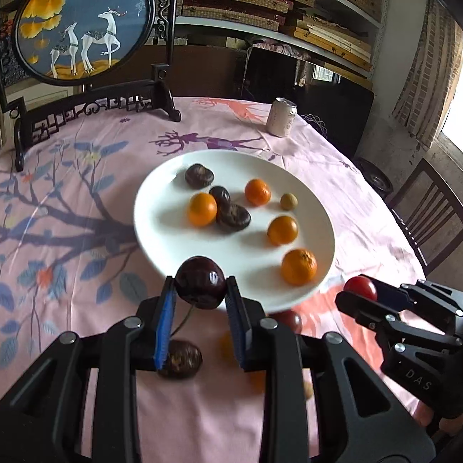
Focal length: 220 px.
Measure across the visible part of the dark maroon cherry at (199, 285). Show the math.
Actual size ≈ 2.6 cm
Edges: (190, 303), (212, 260)
Size in pixels = √((212 - 190)² + (303 - 260)²) = 48 px
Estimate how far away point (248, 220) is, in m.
0.256
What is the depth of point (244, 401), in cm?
14.9
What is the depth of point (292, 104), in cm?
43.5
